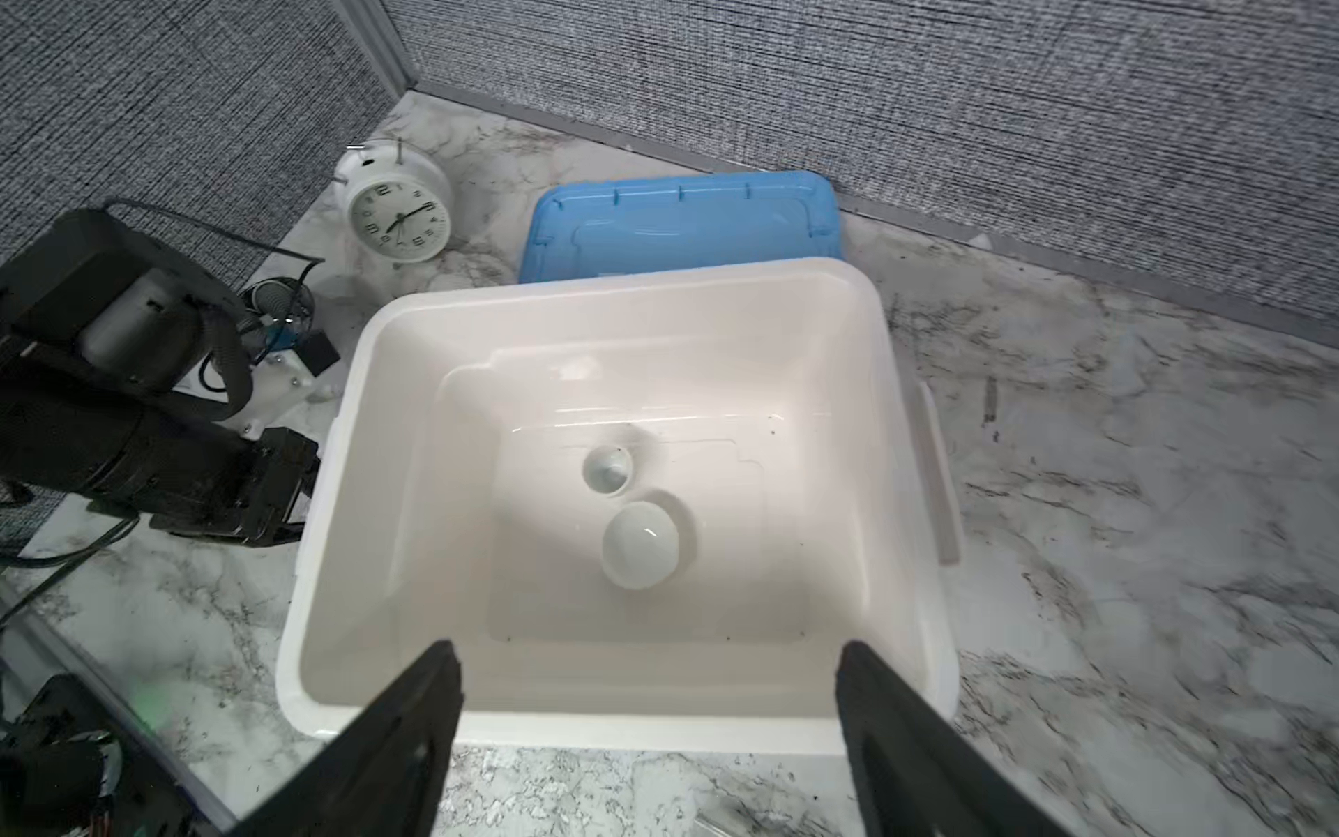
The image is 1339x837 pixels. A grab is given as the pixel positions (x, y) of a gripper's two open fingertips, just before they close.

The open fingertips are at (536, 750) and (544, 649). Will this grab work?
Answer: No

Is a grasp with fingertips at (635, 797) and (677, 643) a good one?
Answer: Yes

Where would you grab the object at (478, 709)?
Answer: [[649, 675], [650, 763]]

